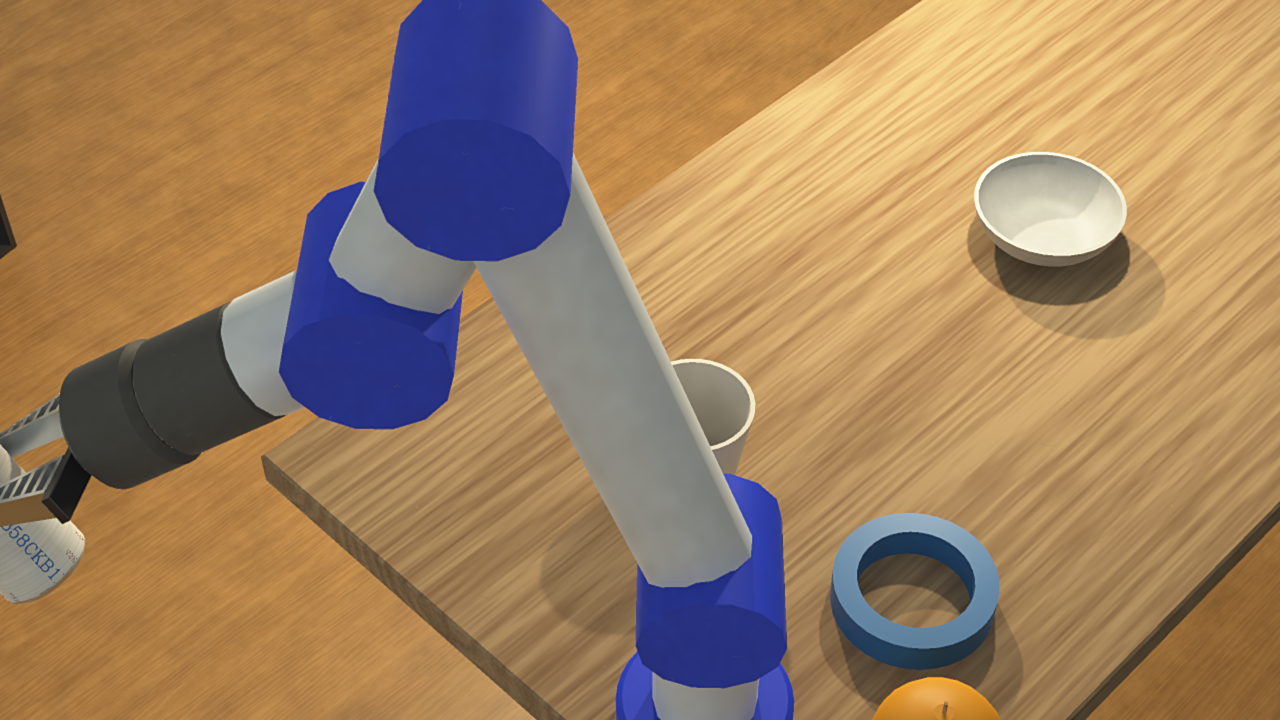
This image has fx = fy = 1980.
- I want to know how far point column 479, row 284 is from the camera.
[1] 2.51 m
[2] 1.18 m
- [1]
- What distance separates point column 11, row 201 from the camera?
[1] 1.19 m
[2] 2.61 m
- [2]
- depth of the bowl at column 1049, row 208
[1] 0.72 m
[2] 3.30 m
[3] 1.54 m
[4] 0.33 m
- [3]
